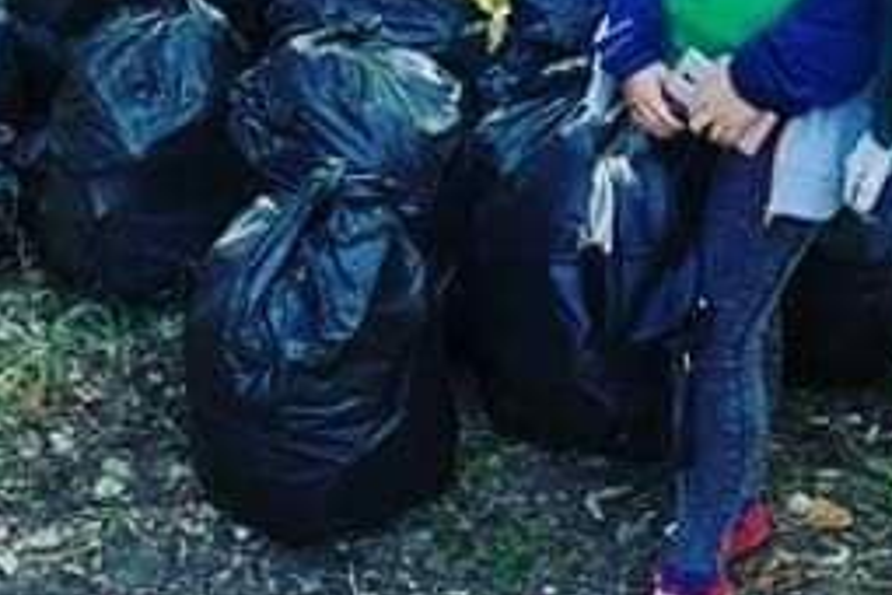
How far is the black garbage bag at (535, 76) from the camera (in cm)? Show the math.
Opposite edges: (477, 79), (593, 58)
Actual size ≈ 22.9 cm
Size in the image = √((593 − 477)² + (79 − 58)²) = 118 px
Focal length ≈ 1870 px
Distance from the camera = focal length × actual size ÷ size in the image = 1870 × 22.9 ÷ 118 = 362.9 cm
